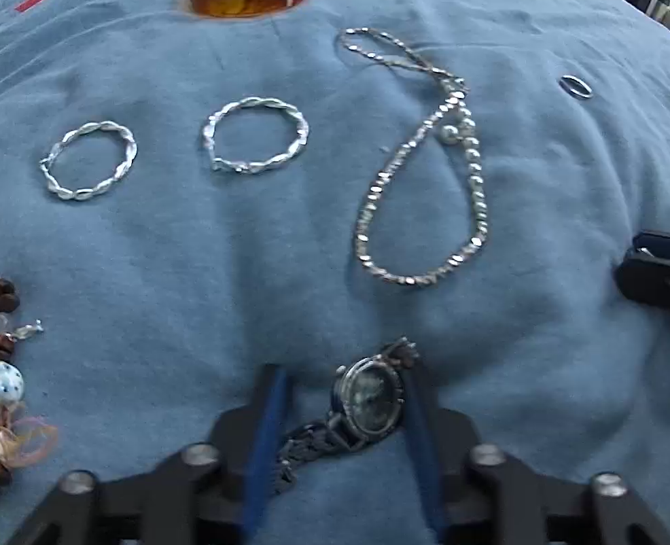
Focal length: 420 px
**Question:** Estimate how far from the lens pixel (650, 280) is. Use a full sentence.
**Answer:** The distance between the lens and pixel (650, 280) is 119 mm.

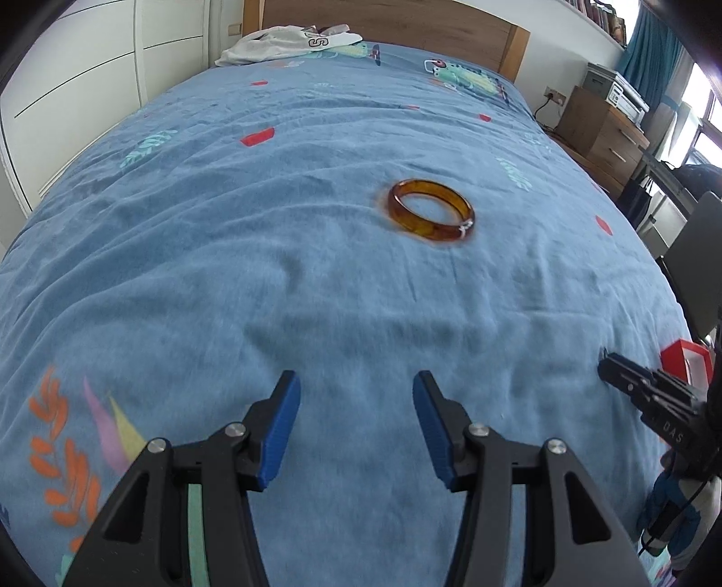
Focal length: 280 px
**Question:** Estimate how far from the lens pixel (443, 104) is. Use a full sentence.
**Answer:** The distance between the lens and pixel (443, 104) is 498 mm.

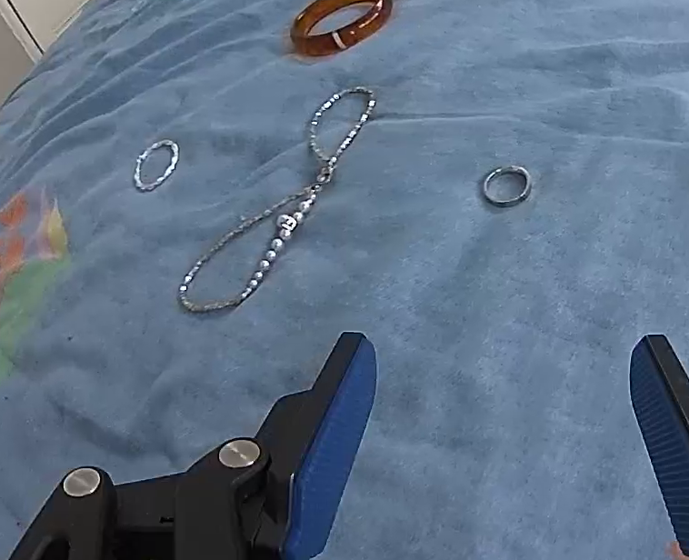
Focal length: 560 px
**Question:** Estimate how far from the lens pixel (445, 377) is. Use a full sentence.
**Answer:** The distance between the lens and pixel (445, 377) is 199 mm.

